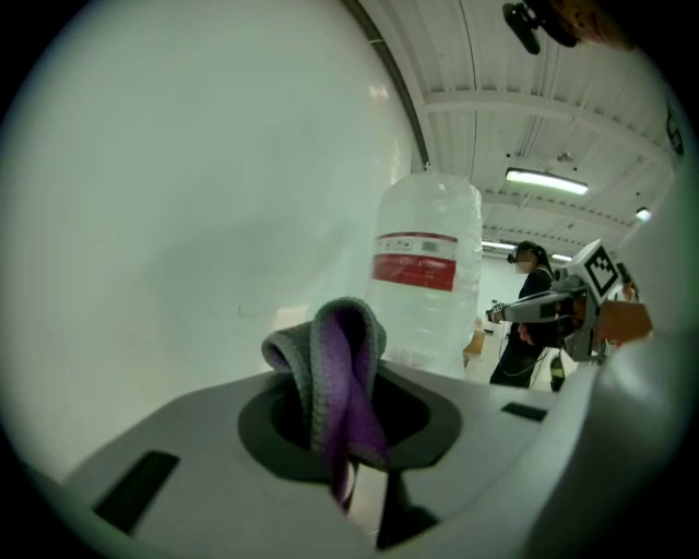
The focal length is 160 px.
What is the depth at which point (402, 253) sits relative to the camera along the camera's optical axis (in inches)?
11.89

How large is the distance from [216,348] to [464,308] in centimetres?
49.9

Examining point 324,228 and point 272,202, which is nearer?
point 272,202

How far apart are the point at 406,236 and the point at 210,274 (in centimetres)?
37.6

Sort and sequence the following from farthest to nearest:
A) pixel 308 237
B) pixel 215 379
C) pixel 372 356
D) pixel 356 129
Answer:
pixel 356 129 > pixel 308 237 > pixel 215 379 > pixel 372 356

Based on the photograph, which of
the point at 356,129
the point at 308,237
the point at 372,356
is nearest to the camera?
the point at 372,356

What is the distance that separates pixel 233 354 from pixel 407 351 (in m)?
0.365

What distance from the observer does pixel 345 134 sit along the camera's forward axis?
514 millimetres

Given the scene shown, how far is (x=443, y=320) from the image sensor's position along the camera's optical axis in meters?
0.276

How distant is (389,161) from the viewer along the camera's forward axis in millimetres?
896

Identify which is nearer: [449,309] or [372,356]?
[372,356]

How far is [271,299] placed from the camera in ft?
1.216

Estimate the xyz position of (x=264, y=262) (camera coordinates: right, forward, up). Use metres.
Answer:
(-0.189, 0.346, 0.035)

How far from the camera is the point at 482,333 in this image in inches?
94.00

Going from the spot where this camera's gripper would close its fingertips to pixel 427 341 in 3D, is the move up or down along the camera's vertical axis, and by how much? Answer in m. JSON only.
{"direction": "down", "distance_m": 0.068}

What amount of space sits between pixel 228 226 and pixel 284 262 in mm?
156

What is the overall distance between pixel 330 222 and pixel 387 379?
1.671ft

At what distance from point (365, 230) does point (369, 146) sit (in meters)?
0.433

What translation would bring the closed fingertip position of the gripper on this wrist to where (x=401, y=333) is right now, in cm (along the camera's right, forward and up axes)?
(9.5, 19.4, -5.6)

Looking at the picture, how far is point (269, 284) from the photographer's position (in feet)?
1.187

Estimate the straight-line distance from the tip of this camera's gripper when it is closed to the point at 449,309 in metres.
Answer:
0.242

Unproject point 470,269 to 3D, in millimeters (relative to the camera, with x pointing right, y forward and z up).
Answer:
(237, 279, 17)

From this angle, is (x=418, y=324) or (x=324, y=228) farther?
(x=324, y=228)

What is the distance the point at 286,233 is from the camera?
1.267 ft

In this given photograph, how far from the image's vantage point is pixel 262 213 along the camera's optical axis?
323 millimetres

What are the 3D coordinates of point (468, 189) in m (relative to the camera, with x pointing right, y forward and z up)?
(0.250, 0.277, 0.187)

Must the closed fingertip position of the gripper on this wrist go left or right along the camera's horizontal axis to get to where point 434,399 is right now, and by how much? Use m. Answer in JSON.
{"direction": "right", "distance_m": 0.027}
